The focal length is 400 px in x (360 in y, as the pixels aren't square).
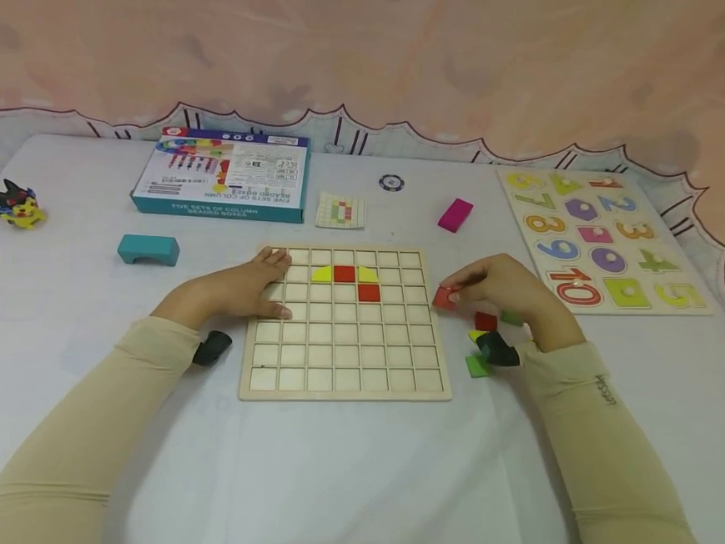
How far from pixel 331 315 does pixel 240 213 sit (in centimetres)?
20.2

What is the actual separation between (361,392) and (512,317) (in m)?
0.207

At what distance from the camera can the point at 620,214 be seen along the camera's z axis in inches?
25.16

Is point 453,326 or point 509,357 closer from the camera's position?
point 509,357

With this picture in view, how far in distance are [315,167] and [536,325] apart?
413 mm

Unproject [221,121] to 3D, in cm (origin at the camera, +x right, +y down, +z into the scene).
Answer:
(-21.4, -25.1, 59.0)

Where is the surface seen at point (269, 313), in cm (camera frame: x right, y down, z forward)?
(-10.6, 5.2, 44.5)

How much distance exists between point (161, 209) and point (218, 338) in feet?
0.745

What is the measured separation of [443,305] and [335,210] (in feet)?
0.724

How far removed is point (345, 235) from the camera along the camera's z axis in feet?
1.811

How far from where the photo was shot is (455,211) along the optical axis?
0.598 meters

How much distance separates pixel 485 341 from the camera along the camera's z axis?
1.437ft

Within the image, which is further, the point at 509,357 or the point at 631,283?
the point at 631,283

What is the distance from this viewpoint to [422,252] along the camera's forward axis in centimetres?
54.8

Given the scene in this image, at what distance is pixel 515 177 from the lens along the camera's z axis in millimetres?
664

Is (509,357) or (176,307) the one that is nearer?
(176,307)

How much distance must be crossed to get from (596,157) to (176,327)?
0.701 meters

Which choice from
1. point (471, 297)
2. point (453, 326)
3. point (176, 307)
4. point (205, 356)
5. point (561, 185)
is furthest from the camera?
point (561, 185)

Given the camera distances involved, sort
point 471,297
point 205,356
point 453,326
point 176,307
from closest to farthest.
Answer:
point 176,307 < point 205,356 < point 471,297 < point 453,326

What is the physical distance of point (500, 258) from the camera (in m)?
0.452

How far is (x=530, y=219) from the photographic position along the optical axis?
61.0 cm

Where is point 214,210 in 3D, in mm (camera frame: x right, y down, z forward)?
(-200, -91, 527)

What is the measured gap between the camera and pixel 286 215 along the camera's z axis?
0.539 metres
